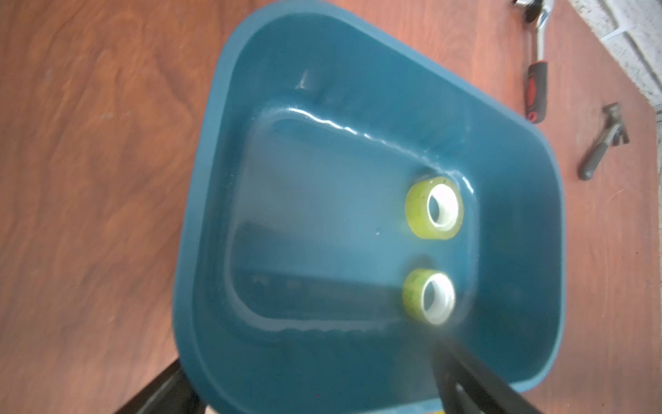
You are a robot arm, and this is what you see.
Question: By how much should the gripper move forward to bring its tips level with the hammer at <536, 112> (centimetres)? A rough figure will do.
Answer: About 23 centimetres.

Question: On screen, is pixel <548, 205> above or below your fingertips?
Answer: In the picture, pixel <548, 205> is above the fingertips.

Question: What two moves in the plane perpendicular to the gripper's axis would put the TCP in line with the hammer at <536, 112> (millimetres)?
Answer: Shift 251 millimetres to the right and 63 millimetres up.

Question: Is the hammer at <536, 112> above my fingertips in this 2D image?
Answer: Yes.

